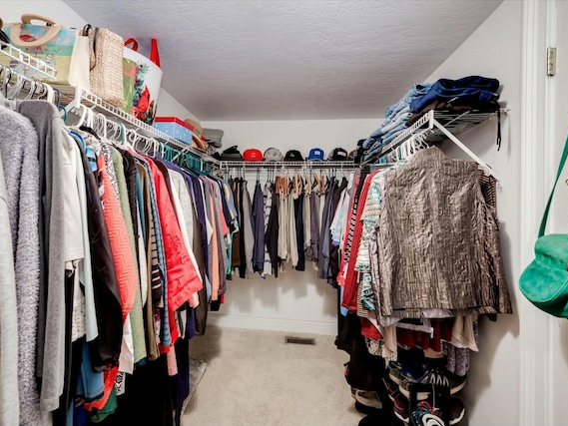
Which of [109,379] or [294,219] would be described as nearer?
[109,379]

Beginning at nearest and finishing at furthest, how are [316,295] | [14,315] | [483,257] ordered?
[14,315] < [483,257] < [316,295]

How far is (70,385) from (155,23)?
1.64 metres

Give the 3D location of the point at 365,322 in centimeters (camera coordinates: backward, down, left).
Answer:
(-121, 52, -38)

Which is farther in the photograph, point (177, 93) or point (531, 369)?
point (177, 93)

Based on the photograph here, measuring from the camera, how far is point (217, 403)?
1.65 metres

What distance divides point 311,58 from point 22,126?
1560mm

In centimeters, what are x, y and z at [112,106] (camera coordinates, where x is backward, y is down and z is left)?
(-109, -48, 78)

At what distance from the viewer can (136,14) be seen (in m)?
1.26

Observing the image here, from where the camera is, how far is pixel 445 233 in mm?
1133

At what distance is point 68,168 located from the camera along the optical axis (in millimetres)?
637

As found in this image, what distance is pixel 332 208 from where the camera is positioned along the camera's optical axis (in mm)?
2234

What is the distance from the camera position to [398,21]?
134 cm

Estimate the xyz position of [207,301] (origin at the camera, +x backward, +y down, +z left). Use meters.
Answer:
(-1.31, 0.47, 0.41)

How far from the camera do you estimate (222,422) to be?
1515 mm

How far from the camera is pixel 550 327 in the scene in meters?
0.97

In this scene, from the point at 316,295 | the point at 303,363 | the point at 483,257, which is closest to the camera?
the point at 483,257

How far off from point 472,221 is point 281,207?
153cm

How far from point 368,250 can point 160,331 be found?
2.99 feet

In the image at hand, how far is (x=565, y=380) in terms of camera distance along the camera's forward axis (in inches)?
36.0

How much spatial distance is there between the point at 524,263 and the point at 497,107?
690mm

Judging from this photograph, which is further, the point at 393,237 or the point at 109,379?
the point at 393,237

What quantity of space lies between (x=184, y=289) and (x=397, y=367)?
120 cm
